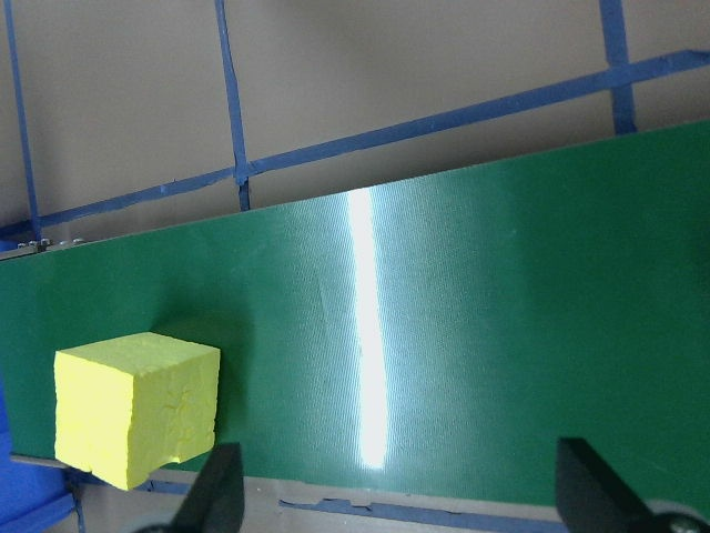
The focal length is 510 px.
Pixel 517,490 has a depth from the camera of 222mm.
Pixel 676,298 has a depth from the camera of 192mm.
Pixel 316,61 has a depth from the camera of 336mm.
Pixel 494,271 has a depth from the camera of 220mm.
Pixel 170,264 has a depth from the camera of 303mm.
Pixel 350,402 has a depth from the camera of 257mm.
